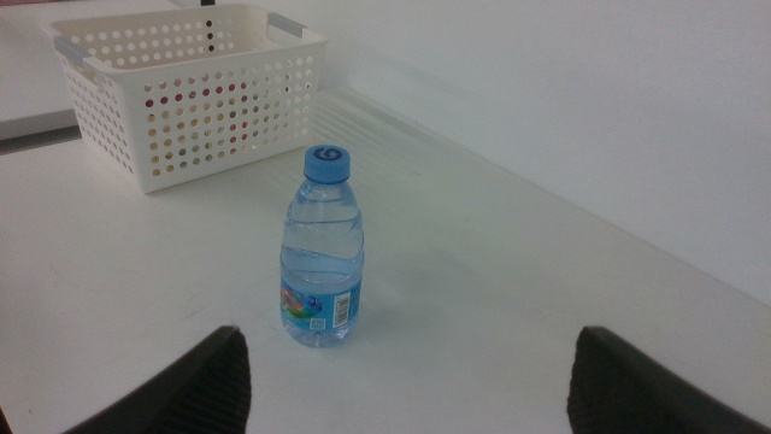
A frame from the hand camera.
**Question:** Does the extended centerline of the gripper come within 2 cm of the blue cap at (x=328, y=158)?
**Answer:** nope

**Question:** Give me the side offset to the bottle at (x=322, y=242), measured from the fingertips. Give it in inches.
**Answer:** 2.0 in to the left

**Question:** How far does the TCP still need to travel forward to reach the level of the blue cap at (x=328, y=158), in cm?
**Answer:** 25.5 cm

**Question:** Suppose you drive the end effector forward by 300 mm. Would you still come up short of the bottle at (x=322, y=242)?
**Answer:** nope

